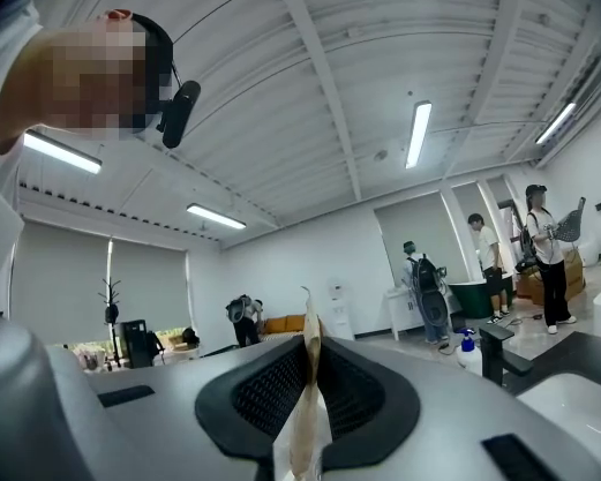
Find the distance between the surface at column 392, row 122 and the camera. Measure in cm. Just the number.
182.0
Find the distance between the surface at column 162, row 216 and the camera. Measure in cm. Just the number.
287.0
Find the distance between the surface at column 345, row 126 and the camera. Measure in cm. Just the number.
167.7
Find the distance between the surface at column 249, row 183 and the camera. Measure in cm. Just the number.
265.5
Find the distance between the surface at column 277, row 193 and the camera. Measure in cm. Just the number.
304.4
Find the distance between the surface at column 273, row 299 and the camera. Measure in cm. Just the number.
376.7
